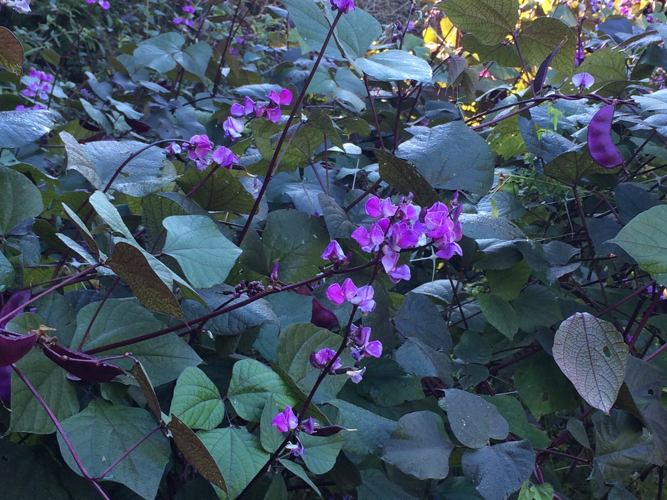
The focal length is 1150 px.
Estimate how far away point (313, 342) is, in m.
1.147
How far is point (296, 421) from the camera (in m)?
1.083
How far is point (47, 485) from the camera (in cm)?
106.8
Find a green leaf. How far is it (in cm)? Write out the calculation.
Position in the image: (117, 445)
Opposite edges: (64, 421), (163, 469)
Apparent span = √((163 − 64)² + (469 − 421)²) = 110 px
Physical span ≈ 9.6 cm
Depth = focal length × physical span ÷ apparent span = 1150 × 9.6 ÷ 110 = 100.4 cm
